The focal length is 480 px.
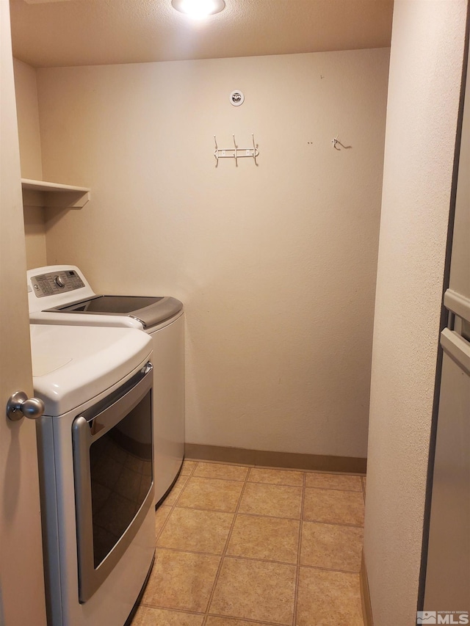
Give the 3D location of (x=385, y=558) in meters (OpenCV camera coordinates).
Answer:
(0.42, 0.68, 1.33)

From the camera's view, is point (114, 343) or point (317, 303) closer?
point (114, 343)

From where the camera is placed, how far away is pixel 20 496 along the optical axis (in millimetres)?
1105

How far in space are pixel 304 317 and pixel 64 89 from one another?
5.96 ft

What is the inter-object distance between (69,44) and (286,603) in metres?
2.58

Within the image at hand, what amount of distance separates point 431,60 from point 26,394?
3.72ft

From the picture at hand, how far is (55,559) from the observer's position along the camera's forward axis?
1.26 m

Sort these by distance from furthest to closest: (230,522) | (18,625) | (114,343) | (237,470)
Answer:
(237,470), (230,522), (114,343), (18,625)

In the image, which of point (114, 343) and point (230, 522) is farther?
point (230, 522)

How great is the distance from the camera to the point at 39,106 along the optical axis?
270 centimetres

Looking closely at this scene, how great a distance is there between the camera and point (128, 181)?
2.68 meters

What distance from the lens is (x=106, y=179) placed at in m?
2.70

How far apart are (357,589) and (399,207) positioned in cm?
146

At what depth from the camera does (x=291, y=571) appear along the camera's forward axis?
1.95 m

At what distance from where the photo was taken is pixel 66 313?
7.35ft

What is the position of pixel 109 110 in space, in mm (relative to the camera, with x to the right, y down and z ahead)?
(-687, -1106, 2629)

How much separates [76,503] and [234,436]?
1.59 meters

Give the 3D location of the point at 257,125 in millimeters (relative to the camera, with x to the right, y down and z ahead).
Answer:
(116, -977, 2504)

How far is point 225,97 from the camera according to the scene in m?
2.50

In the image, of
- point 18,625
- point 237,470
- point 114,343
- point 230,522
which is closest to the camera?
point 18,625

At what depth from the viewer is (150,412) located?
1837mm

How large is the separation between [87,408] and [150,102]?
189cm
